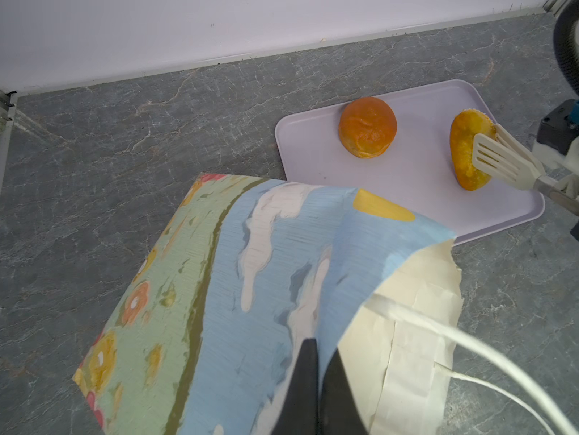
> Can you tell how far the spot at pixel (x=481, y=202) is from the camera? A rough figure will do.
0.35 m
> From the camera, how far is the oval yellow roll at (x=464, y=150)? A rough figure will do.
0.33 m
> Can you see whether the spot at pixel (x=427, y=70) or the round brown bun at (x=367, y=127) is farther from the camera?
the spot at pixel (x=427, y=70)
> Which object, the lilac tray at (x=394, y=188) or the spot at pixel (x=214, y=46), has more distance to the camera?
the spot at pixel (x=214, y=46)
